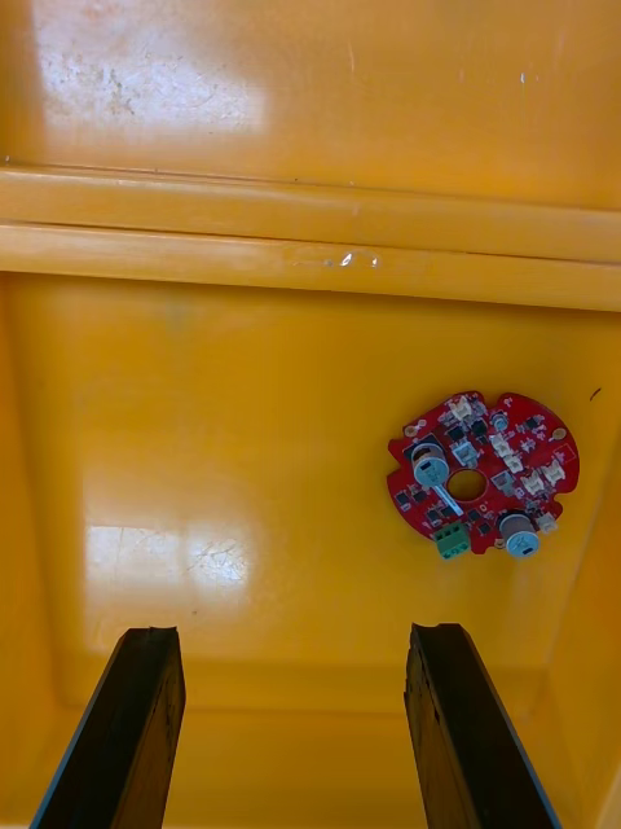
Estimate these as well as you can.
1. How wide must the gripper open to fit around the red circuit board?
93 mm
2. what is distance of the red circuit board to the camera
253 mm
